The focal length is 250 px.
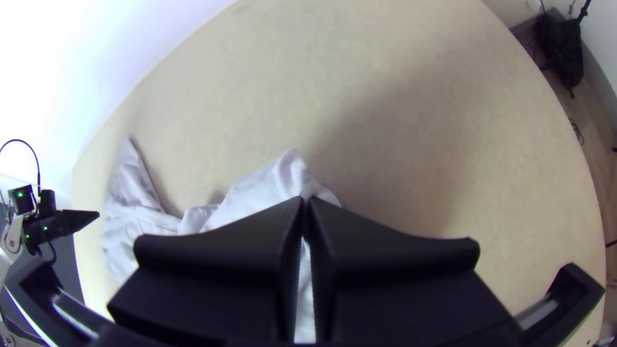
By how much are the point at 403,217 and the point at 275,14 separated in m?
0.32

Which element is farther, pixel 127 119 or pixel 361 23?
pixel 127 119

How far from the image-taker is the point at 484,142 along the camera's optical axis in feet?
0.60

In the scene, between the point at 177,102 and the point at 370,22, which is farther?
the point at 177,102

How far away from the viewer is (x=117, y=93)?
1.547 feet

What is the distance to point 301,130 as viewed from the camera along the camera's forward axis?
0.26 m

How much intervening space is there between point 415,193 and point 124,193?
474 millimetres

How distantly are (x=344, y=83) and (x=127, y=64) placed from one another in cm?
51.2

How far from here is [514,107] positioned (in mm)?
170

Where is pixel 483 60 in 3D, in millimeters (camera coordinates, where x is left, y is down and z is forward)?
(-184, -109, 186)

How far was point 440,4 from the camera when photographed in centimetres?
20.7

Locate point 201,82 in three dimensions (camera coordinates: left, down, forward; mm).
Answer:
(167, -138, 335)

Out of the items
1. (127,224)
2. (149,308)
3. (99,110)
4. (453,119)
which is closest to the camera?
(149,308)

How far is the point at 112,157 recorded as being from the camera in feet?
1.43

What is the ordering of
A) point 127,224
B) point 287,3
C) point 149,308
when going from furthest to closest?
1. point 127,224
2. point 287,3
3. point 149,308

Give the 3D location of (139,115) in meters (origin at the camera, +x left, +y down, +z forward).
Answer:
(0.347, -0.106, 0.403)

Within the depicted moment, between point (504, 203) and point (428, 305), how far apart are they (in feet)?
0.67

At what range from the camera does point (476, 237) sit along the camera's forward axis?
175 millimetres

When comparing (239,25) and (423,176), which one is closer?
(423,176)

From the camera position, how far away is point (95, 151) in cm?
49.4

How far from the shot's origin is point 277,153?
10.34 inches

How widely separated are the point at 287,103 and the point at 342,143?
0.271ft

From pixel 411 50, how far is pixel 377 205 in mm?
165
